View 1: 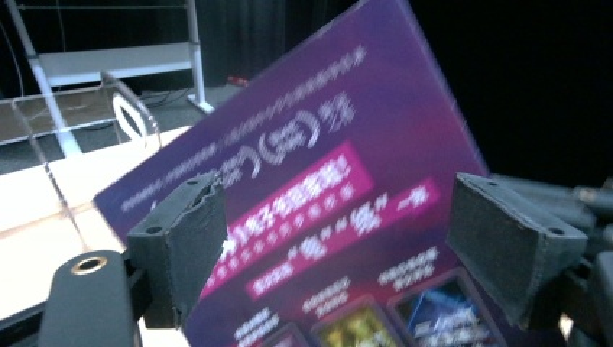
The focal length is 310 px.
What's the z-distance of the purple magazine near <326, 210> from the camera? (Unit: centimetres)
15.0 centimetres

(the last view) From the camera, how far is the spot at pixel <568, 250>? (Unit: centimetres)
6.2 centimetres

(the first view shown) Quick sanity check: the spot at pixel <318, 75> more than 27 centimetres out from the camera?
no

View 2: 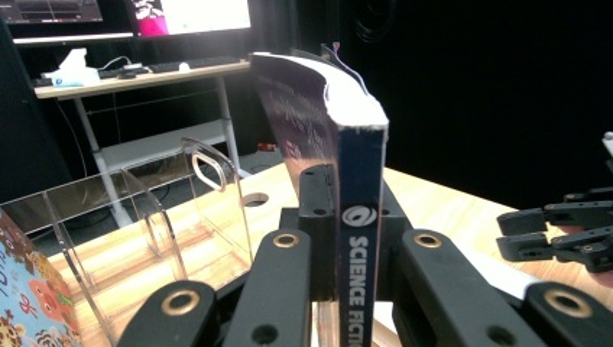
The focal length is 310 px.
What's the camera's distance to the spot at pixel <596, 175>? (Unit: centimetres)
100.4 centimetres

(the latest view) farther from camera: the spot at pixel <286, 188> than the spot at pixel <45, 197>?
yes

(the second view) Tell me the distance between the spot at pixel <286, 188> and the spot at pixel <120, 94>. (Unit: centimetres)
156.4 centimetres

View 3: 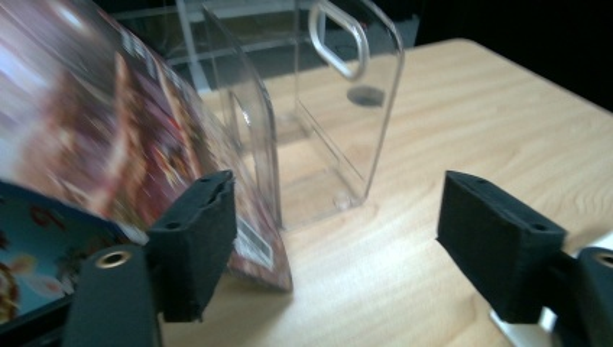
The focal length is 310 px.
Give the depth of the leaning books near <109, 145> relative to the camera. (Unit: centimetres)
12.3 centimetres

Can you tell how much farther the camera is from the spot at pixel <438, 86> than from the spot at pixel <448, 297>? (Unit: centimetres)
19.7 centimetres

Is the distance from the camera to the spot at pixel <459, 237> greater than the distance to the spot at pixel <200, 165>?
no

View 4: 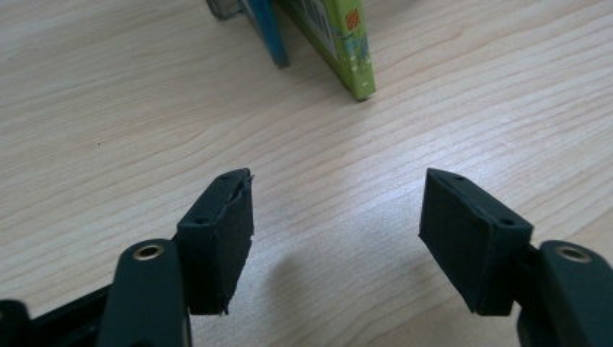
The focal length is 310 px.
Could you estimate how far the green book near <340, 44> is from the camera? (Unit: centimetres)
13.6 centimetres

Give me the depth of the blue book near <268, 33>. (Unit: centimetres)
17.1 centimetres

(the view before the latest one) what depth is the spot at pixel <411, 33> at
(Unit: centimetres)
218.5 centimetres

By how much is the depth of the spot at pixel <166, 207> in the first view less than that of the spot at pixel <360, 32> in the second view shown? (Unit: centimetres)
145.5 centimetres

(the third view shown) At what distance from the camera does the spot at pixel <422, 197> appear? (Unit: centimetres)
27.9 centimetres

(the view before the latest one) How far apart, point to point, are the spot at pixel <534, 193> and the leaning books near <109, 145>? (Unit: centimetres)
33.1 centimetres

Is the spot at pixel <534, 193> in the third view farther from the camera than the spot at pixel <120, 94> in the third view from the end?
no

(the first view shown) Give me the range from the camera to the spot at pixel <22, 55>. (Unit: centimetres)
143.3 centimetres

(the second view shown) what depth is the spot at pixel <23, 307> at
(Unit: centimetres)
23.7 centimetres

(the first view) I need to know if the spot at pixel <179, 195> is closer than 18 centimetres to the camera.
yes

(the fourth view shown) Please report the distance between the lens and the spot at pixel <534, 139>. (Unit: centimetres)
13.5 centimetres

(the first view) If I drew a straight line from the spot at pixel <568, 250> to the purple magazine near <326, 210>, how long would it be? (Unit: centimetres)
9.8 centimetres

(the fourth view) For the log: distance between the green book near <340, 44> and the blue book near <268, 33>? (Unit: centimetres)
5.4 centimetres

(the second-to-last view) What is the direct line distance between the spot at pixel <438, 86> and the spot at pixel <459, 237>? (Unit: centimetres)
37.3 centimetres

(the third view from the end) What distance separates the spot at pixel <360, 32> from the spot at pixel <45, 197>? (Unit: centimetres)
149.5 centimetres

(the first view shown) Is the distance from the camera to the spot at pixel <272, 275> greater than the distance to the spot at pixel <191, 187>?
yes

